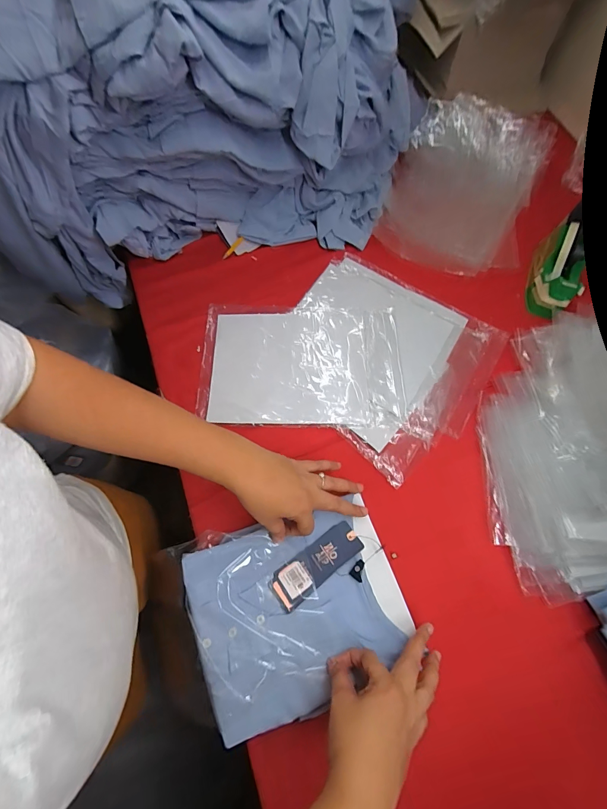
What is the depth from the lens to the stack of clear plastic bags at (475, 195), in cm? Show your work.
Edge pixels: (488, 102), (436, 268)
Real size parallel to the image plane ≈ 34.8 cm
Size in the image = √((488 - 436)² + (268 - 102)²) = 174 px
Focal length ≈ 350 px
Distance from the camera = focal length × real size / size in the image = 350 × 34.8 / 174 = 70.0 cm
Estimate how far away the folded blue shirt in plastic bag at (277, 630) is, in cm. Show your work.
Edge pixels: (195, 659), (398, 584)
Real size parallel to the image plane ≈ 27.2 cm
Size in the image = √((398 - 195)² + (659 - 584)²) = 216 px
Distance from the camera = focal length × real size / size in the image = 350 × 27.2 / 216 = 44.1 cm
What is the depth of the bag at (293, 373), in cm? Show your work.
Edge pixels: (211, 365), (401, 366)
Real size parallel to the image plane ≈ 31.8 cm
Size in the image = √((401 - 211)² + (366 - 365)²) = 190 px
Distance from the camera = focal length × real size / size in the image = 350 × 31.8 / 190 = 58.6 cm
